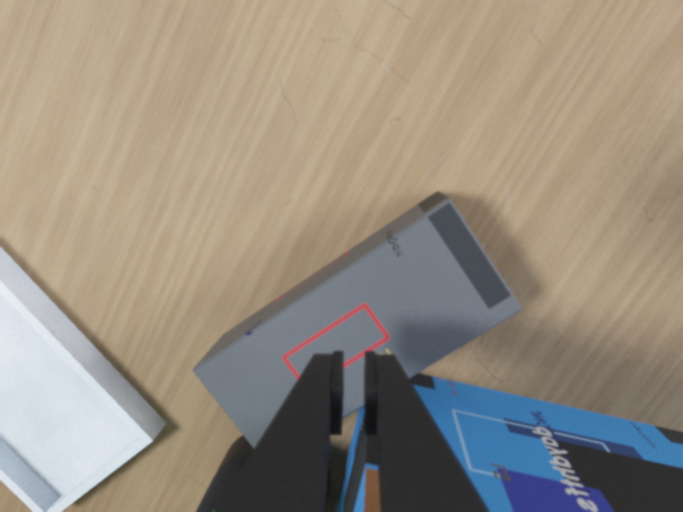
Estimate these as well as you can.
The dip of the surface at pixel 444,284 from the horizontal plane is 0 deg.
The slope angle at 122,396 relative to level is 90 deg.
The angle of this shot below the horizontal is 77 deg.
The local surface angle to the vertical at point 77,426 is 90 deg.
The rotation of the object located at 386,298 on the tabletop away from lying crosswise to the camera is 35 deg.
